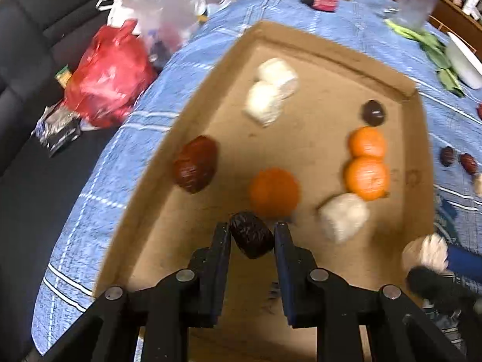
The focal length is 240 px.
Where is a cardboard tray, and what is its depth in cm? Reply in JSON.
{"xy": [166, 223], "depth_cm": 15.6}
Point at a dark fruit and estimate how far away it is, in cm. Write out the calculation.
Position in the image: (254, 238)
Edges: (238, 212), (263, 254)
Size in pixels = √((263 - 238)² + (254 - 212)²) = 49 px
Physical size ≈ 2.5 cm
Distance = focal length × physical size / size in pixels = 240 × 2.5 / 49 = 12.2 cm
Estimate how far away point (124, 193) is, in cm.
15.7
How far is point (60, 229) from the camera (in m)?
0.432
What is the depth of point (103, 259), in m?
0.107
